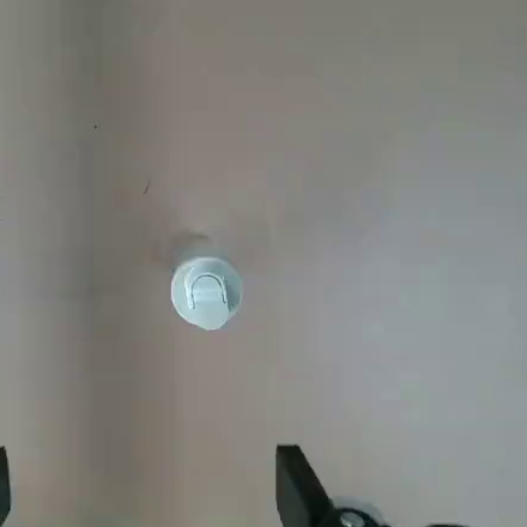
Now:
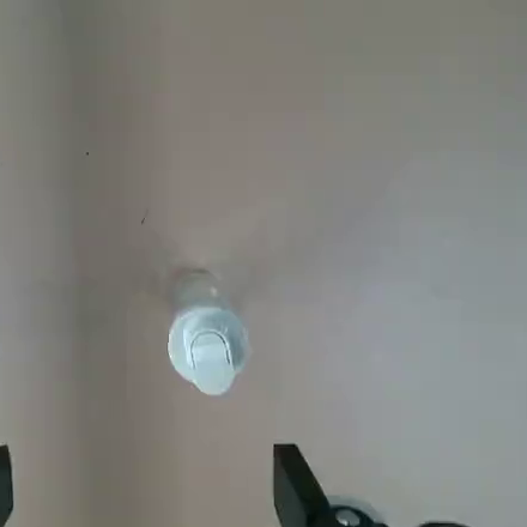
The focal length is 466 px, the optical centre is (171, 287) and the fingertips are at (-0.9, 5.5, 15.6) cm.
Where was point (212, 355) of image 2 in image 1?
[210, 296]
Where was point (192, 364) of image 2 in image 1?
[192, 304]
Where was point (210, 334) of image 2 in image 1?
[208, 277]
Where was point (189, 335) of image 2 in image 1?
[190, 279]
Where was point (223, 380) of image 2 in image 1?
[219, 318]
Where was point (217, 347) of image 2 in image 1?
[214, 290]
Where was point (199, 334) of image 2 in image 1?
[198, 277]
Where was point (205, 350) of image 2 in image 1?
[204, 291]
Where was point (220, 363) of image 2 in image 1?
[217, 303]
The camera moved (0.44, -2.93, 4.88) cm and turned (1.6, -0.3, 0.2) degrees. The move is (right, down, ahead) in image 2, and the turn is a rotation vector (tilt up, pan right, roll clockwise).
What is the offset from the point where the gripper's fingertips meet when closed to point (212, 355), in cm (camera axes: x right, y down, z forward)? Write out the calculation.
In image 1: (210, 296)
Lens distortion: small
With the camera's turn undone = (210, 296) rotated by (-1.6, 0.3, -0.2) degrees = (213, 309)
Disparity in y = 309 - 355 = -46 px
Pixels from centre = 309 - 287 = 22 px
Depth = (focal length · move down - pixels from centre · move ahead) / disparity = (466 · (-2.93) - 22 · 4.88) / (-46) = (-1365.38 - 107.36) / (-46) = -1472.74 / (-46) = 32.0 cm
Right of the camera = (x - centre x) · depth / focal length = (212 - 171) · 32.0 / 466 = 2.8 cm
Down from the camera = (y - centre y) · depth / focal length = (355 - 287) · 32.0 / 466 = 4.7 cm
From the fingertips = (right, down, depth) - fingertips = (2.8, 4.7, 32.0) - (-0.9, 5.5, 15.6) = (3.7, -0.8, 16.4) cm
Is that point where the fingertips would close? no
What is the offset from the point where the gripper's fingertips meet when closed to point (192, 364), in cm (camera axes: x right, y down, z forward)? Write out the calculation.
In image 1: (192, 304)
Lens distortion: small
With the camera's turn undone = (192, 304) rotated by (-1.6, 0.3, -0.2) degrees = (195, 317)
Disparity in y = 317 - 364 = -47 px
Pixels from centre = 317 - 287 = 30 px
Depth = (focal length · move down - pixels from centre · move ahead) / disparity = (466 · (-2.93) - 30 · 4.88) / (-47) = (-1365.38 - 146.4) / (-47) = -1511.78 / (-47) = 32.2 cm
Right of the camera = (x - centre x) · depth / focal length = (192 - 171) · 32.2 / 466 = 1.5 cm
Down from the camera = (y - centre y) · depth / focal length = (364 - 287) · 32.2 / 466 = 5.3 cm
From the fingertips = (right, down, depth) - fingertips = (1.5, 5.3, 32.2) - (-0.9, 5.5, 15.6) = (2.4, -0.2, 16.6) cm
Is that point where the fingertips would close? no
